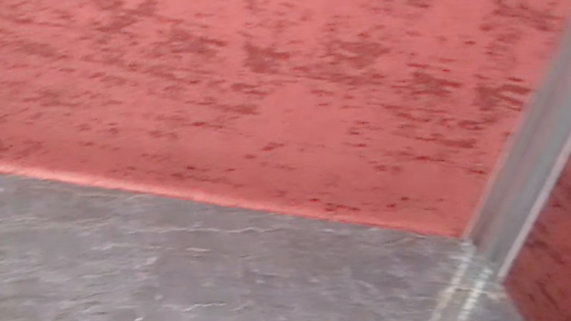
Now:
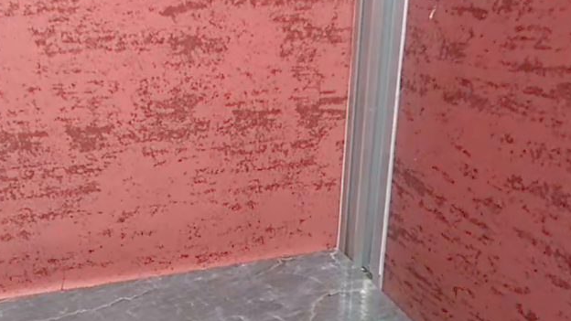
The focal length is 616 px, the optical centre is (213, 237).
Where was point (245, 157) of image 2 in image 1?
[408, 122]
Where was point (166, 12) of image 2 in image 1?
out of view
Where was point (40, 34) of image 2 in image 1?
out of view
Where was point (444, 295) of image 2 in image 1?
out of view
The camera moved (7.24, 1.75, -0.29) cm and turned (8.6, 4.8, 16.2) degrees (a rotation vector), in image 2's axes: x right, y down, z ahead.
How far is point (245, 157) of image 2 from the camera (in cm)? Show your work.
Same point in image 1: (408, 122)
Lens distortion: small, but non-square pixels can throw off triangulation
Depth ≈ 54.0 cm
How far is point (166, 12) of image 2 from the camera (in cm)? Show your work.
Same point in image 1: out of view, so can't triangulate
Depth ≈ 47.8 cm
